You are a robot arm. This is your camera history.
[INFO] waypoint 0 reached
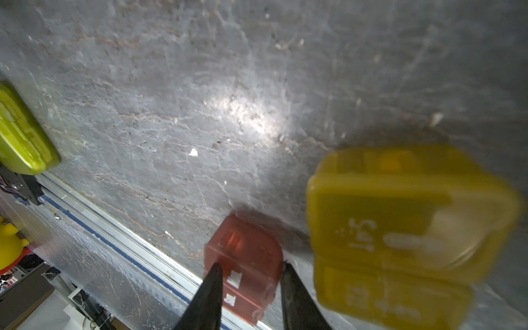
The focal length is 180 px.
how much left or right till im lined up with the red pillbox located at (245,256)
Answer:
5 mm to the left.
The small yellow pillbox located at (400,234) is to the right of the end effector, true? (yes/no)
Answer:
Yes.
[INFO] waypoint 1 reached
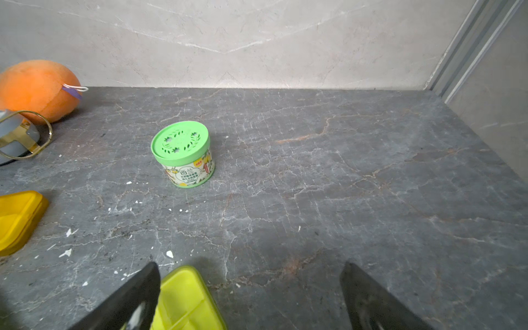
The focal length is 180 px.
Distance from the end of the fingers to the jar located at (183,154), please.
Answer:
Approx. 151 mm.
